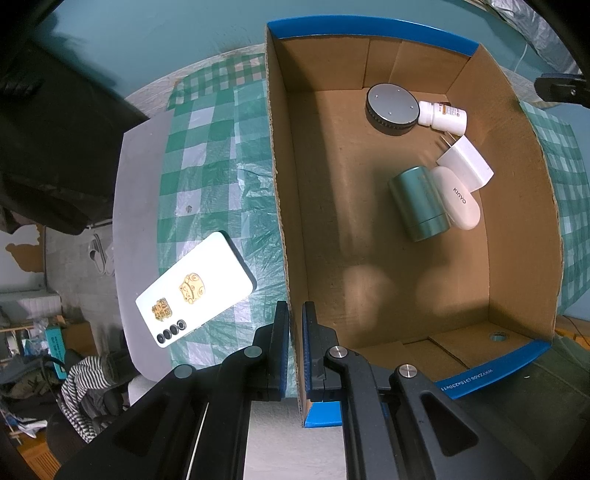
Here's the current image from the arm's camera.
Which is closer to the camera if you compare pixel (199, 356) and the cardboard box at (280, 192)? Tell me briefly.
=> the cardboard box at (280, 192)
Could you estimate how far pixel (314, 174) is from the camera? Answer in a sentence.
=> It's roughly 21.9 centimetres from the lens.
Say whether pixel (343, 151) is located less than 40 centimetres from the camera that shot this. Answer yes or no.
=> Yes
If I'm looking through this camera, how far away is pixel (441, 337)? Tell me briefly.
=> 18.5 centimetres or so.
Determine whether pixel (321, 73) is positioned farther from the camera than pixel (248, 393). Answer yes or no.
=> Yes
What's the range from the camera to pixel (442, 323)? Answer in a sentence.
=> Pixel (442, 323) sits about 19.6 centimetres away.
